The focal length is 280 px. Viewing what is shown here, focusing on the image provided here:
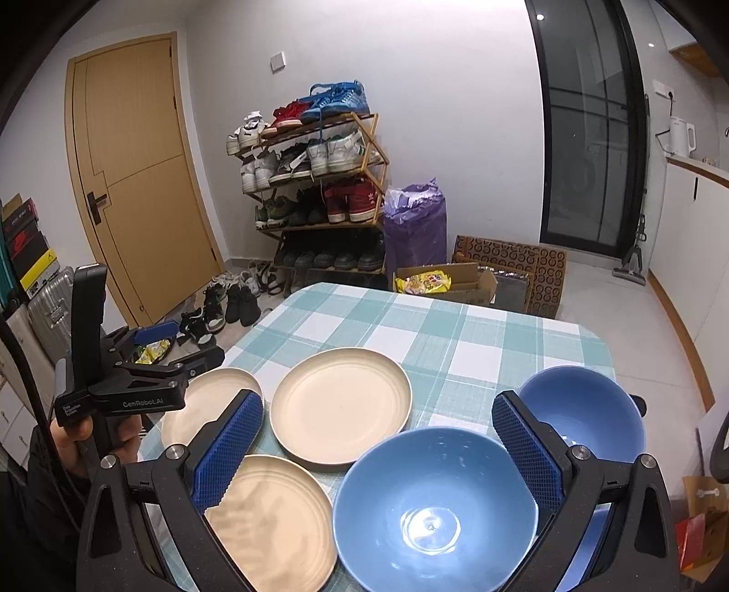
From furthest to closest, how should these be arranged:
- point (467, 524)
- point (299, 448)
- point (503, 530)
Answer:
point (299, 448)
point (467, 524)
point (503, 530)

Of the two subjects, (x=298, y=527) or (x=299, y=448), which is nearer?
(x=298, y=527)

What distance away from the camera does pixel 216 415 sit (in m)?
0.37

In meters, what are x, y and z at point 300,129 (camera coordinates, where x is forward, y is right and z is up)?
(0.878, -0.296, 0.717)

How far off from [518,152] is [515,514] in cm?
111.2

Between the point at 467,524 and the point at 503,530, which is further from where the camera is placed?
the point at 467,524

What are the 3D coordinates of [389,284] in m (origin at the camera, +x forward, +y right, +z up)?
(1.109, 0.046, 0.123)

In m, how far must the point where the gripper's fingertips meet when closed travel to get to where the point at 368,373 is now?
0.29

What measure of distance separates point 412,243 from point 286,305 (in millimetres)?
516

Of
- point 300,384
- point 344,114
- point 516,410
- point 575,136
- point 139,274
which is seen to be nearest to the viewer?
point 516,410

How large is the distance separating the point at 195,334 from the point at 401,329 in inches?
49.32

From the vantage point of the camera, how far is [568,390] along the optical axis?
27.1cm

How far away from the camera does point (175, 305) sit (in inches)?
66.69

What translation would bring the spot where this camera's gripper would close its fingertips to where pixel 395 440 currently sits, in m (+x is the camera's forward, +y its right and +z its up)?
(0.104, 0.015, -0.076)

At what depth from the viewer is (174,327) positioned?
25.6 cm

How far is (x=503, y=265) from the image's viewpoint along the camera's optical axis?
1.07 meters

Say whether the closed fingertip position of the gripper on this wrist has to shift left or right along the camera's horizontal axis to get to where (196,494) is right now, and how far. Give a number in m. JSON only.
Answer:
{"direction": "left", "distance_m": 0.052}

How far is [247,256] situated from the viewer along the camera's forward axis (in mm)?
1955

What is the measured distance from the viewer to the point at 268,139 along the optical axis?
3.095ft

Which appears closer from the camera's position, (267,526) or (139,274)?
(267,526)

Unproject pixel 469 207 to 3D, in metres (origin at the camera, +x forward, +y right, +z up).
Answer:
(1.068, 0.385, 0.450)

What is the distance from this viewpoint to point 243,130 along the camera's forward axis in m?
0.94

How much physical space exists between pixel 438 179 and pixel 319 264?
650 mm

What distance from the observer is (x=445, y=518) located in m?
0.23

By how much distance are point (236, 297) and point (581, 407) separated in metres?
1.59

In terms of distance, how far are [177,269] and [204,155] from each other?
87.0 centimetres

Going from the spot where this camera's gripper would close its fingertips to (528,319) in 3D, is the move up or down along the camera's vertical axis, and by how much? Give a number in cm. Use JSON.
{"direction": "up", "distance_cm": 2.9}
